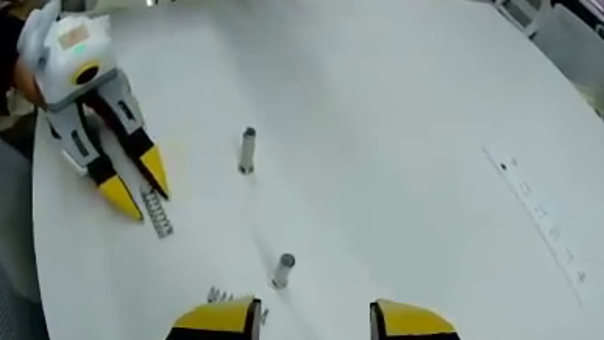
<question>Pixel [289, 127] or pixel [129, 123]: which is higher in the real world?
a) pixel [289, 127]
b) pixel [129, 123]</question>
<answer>b</answer>
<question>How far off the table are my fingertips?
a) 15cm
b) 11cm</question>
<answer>a</answer>
